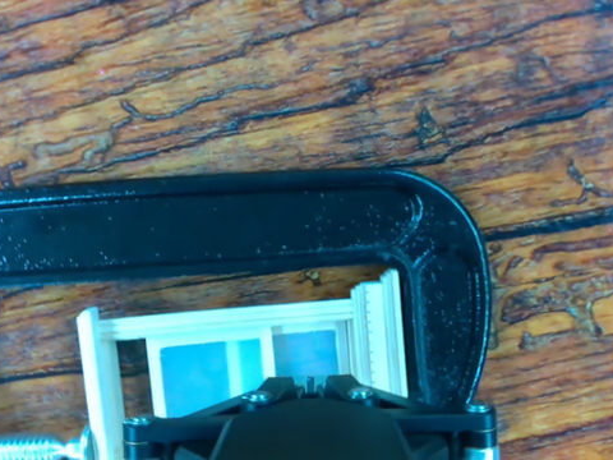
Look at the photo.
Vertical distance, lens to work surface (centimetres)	27.6
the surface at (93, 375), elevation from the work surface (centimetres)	2.0
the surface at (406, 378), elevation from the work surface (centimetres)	2.1
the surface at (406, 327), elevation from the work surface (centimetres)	2.0
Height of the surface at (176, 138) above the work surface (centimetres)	0.0
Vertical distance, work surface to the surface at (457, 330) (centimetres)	1.5
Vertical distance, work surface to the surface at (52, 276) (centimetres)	1.5
